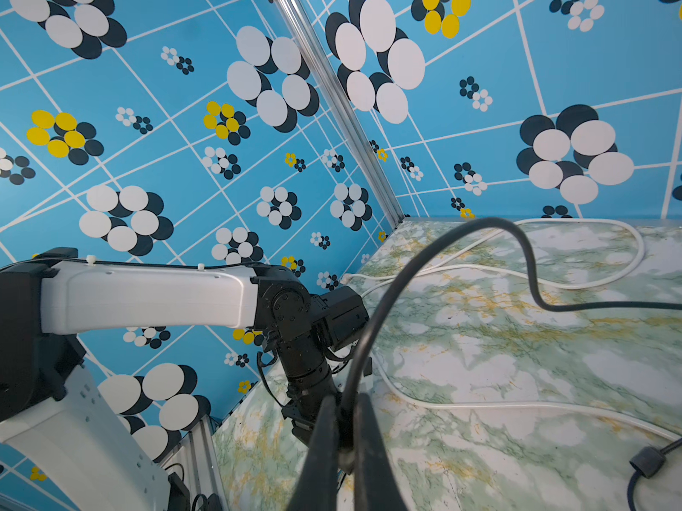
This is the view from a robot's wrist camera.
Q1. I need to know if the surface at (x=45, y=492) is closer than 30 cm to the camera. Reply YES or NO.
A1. NO

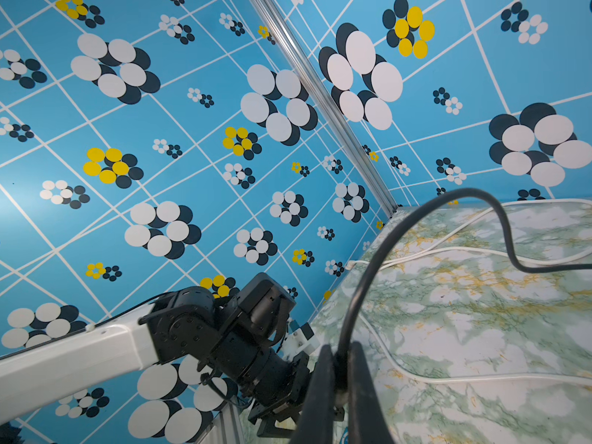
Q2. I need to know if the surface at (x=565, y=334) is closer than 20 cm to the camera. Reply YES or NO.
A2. NO

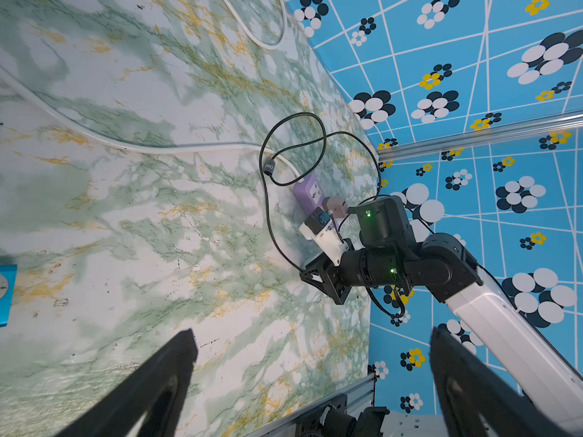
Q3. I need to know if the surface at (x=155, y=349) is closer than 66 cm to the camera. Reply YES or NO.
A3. YES

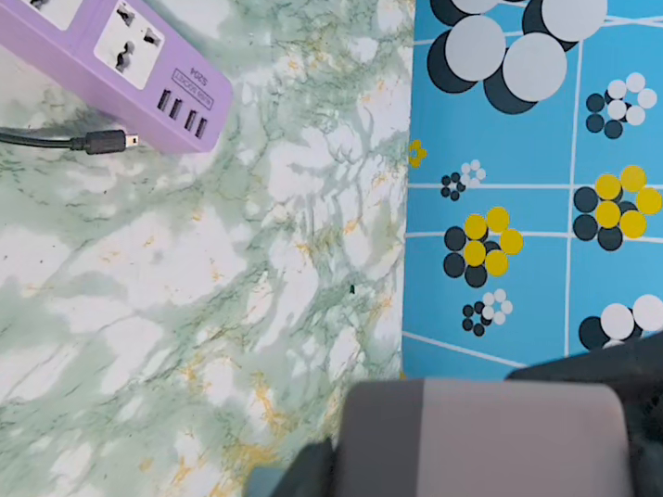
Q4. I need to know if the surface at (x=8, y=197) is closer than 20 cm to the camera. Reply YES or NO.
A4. NO

